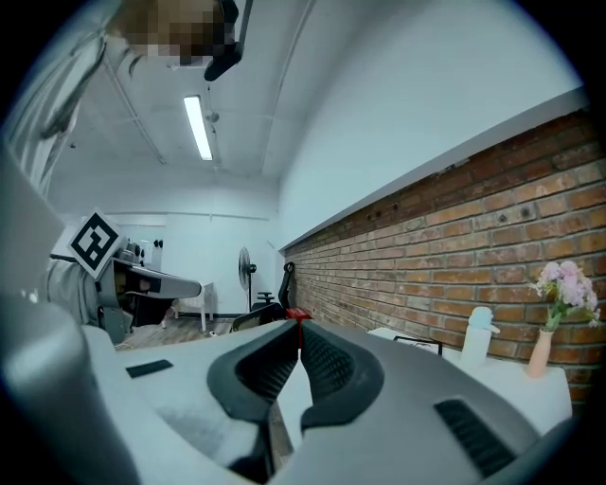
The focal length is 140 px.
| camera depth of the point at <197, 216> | 2.59 meters. |
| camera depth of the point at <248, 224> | 2.94 meters. |
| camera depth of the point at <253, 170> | 2.95 meters. |
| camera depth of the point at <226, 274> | 2.64 meters. |
